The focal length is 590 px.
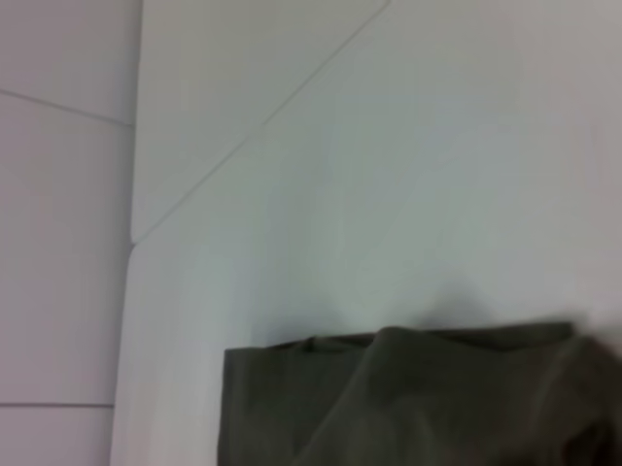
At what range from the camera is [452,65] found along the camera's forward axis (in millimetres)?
311

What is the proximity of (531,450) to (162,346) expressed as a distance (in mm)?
470

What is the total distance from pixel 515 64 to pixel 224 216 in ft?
1.037

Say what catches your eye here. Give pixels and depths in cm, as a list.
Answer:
- shirt (408, 398): 27.2 cm

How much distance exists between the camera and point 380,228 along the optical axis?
1.110 feet

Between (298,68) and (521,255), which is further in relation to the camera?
(298,68)

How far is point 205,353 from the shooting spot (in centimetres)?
51.9

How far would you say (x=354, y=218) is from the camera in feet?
1.189

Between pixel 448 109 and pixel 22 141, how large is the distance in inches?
25.91

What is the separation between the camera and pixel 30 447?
26.98 inches

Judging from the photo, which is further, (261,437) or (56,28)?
(56,28)

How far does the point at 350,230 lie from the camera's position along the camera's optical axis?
36.3 cm

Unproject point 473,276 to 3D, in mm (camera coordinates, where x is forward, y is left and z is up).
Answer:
(275, -73, -19)

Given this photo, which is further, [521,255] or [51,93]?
[51,93]

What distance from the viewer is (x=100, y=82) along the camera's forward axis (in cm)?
86.5

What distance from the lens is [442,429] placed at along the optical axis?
0.826 feet

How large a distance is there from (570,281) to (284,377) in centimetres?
19.1

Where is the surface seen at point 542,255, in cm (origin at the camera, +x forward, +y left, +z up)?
(24.5, -9.4, -0.8)
